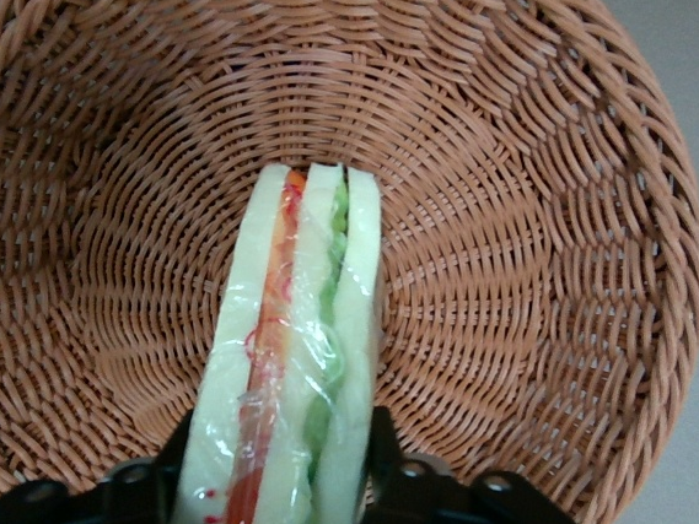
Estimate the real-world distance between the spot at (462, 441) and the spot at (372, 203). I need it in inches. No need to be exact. 5 in
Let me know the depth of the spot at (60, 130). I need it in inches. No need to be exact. 8 in
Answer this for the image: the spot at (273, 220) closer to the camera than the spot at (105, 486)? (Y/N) N
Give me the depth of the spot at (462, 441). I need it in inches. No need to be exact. 9 in
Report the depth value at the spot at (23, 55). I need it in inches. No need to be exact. 7 in
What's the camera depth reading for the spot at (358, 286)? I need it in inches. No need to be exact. 6 in
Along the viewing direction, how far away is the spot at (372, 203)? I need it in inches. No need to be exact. 7 in
